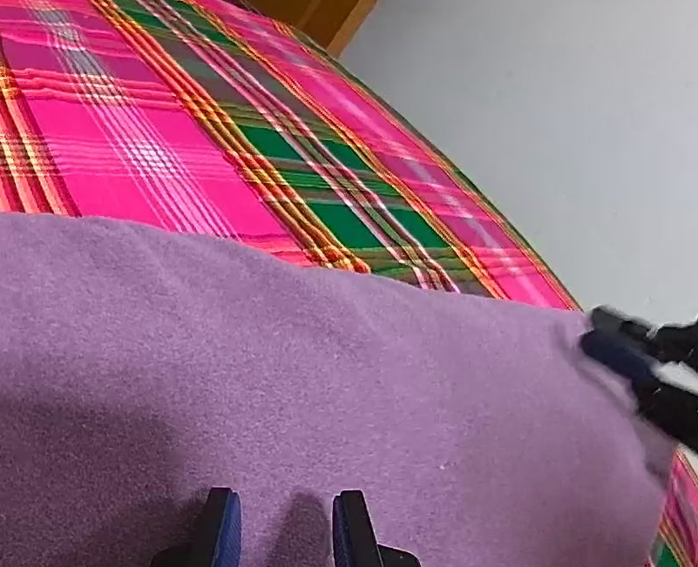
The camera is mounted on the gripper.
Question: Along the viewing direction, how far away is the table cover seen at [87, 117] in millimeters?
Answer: 225

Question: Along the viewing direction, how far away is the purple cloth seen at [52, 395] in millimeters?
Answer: 106

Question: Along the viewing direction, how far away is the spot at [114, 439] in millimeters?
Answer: 110

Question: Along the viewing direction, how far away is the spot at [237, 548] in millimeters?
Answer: 97

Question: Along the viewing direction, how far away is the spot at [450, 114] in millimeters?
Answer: 1154

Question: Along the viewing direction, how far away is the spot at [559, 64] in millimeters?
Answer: 980

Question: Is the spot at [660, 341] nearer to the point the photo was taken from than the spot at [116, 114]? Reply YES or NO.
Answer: NO

